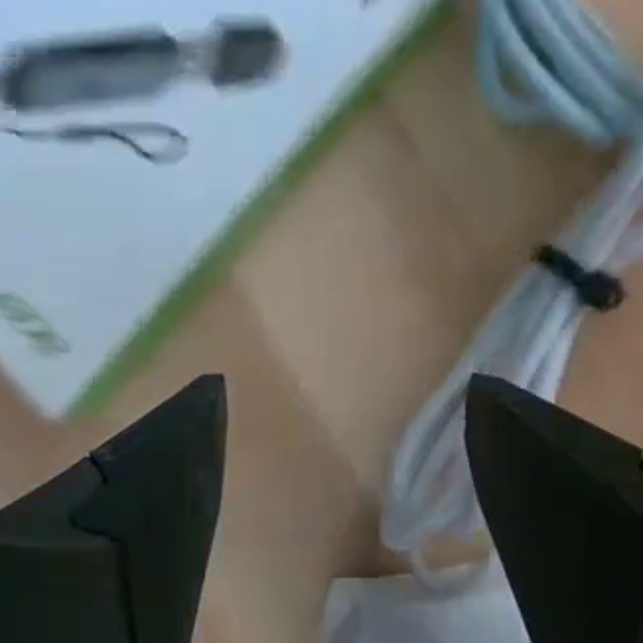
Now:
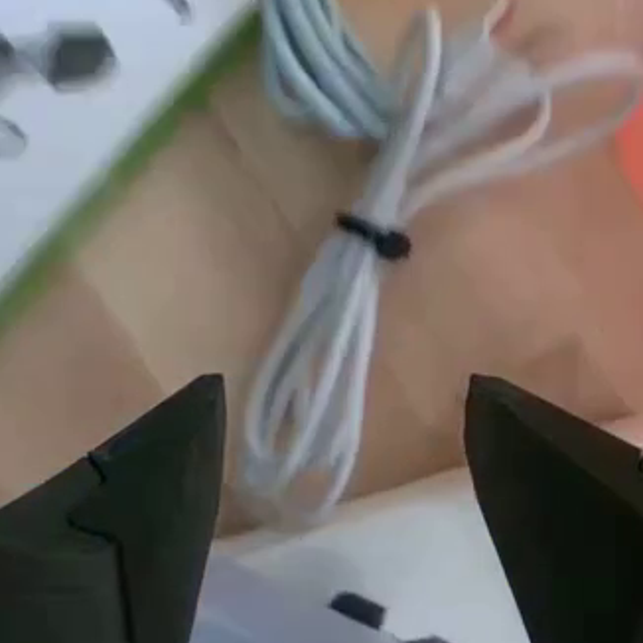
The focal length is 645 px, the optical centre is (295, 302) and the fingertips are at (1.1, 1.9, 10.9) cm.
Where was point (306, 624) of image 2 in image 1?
out of view
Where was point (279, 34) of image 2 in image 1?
[500, 10]
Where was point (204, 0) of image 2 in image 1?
out of view
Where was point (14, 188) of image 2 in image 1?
[173, 197]
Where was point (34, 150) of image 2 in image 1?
[195, 156]
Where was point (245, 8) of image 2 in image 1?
out of view
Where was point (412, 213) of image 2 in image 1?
[636, 253]
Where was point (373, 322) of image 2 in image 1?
[560, 372]
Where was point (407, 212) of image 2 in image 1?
[629, 251]
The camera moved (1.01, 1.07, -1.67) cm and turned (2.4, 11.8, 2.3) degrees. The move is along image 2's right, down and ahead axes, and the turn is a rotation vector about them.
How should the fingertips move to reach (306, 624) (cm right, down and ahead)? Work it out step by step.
Same point in image 1: out of view, so can't triangulate
Estimated depth ~ 14.0 cm
Right of the camera = (x - centre x) * depth / focal length = (306 - 295) * 14.0 / 645 = 0.2 cm
Down from the camera = (y - centre y) * depth / focal length = (624 - 302) * 14.0 / 645 = 7.0 cm
Offset = (right, down, depth) - fingertips = (0.2, 7.0, 14.0) - (1.1, 1.9, 10.9) = (-0.9, 5.1, 3.1) cm
Between the fingers? no
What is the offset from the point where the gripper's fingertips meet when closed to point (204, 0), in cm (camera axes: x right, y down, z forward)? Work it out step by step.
Same point in image 1: out of view, so can't triangulate
Estimated depth ~ 14.1 cm
Right of the camera = (x - centre x) * depth / focal length = (204 - 295) * 14.1 / 645 = -2.0 cm
Down from the camera = (y - centre y) * depth / focal length = (0 - 302) * 14.1 / 645 = -6.6 cm
Offset = (right, down, depth) - fingertips = (-2.0, -6.6, 14.1) - (1.1, 1.9, 10.9) = (-3.1, -8.5, 3.2) cm
Between the fingers? no
